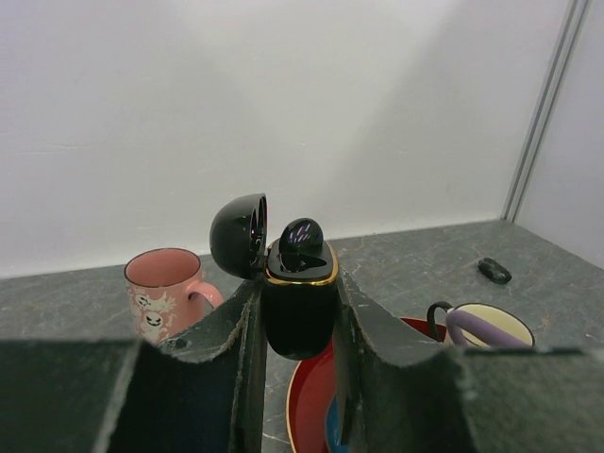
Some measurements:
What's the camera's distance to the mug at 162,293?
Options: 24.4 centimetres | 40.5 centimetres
40.5 centimetres
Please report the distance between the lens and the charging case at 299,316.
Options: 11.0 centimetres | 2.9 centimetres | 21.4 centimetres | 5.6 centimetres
11.0 centimetres
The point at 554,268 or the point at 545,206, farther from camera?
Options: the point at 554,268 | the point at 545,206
the point at 545,206
